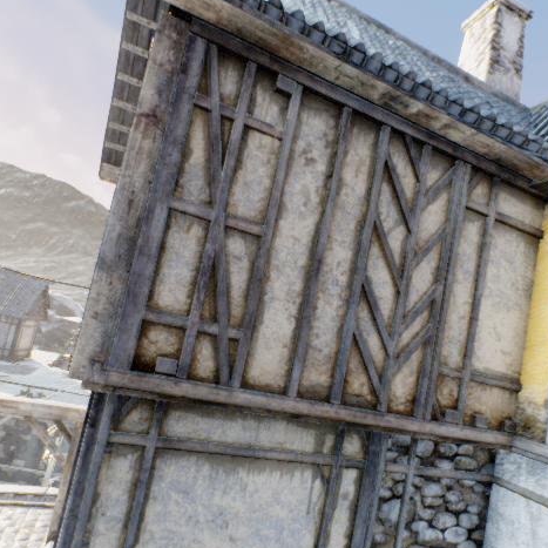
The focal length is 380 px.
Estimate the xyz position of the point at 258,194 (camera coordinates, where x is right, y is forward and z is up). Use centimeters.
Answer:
(-14, 333, 67)

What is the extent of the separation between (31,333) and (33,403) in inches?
1042

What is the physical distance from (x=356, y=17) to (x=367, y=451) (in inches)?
248

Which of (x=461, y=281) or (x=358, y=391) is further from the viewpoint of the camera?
(x=461, y=281)

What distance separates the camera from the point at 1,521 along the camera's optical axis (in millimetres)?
6901

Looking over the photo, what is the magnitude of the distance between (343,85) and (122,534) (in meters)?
4.48

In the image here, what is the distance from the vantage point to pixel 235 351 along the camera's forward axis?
309cm

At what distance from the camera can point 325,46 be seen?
3.22 m

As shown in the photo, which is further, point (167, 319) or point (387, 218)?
point (387, 218)

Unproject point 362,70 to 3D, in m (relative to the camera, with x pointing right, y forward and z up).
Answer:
(0.73, 3.39, 1.69)

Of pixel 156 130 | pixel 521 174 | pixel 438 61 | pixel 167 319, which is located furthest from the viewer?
pixel 438 61

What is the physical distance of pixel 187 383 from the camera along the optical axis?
287 centimetres

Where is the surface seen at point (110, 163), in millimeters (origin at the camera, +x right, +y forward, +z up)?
(-3017, 7032, 1986)

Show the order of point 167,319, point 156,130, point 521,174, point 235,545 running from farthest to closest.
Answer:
1. point 521,174
2. point 235,545
3. point 156,130
4. point 167,319

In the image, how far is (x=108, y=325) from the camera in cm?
279

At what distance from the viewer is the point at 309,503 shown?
379cm

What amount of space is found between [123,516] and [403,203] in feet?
13.0

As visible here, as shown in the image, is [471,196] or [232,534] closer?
[232,534]

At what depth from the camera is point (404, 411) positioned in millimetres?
3656

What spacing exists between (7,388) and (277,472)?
1903 centimetres

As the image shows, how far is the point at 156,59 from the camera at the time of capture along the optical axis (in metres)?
3.17

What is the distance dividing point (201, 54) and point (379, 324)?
281cm

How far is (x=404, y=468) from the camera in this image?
424 cm
